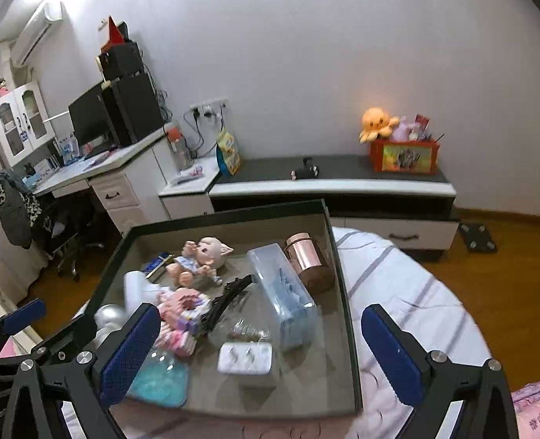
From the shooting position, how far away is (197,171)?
3.976 ft

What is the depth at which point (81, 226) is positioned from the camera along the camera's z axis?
4.628 feet

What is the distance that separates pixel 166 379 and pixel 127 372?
0.531 feet

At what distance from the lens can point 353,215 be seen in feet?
3.33

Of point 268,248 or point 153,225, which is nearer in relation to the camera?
point 268,248

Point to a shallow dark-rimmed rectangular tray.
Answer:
(344, 283)

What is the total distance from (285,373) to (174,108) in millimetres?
1473

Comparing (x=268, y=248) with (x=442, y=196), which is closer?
(x=268, y=248)

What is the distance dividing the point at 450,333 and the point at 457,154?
4.438 feet

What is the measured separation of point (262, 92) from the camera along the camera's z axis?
1136 millimetres

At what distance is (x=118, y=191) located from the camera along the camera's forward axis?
3.359ft

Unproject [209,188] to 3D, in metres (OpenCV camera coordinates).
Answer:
(-0.296, -0.155, 1.155)

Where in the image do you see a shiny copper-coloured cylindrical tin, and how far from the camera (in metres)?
(309,261), 0.225 metres

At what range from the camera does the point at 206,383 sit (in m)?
0.18

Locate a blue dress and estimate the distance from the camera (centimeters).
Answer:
[198, 261], 27.5 centimeters

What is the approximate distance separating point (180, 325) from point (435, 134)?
1410 mm

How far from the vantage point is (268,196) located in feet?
3.52

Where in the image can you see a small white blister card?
(246, 357)

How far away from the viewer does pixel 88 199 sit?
1.55 m

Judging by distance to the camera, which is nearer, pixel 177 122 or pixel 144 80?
pixel 144 80

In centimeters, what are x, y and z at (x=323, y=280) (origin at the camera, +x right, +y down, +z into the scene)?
(5.3, 6.0, 22.9)
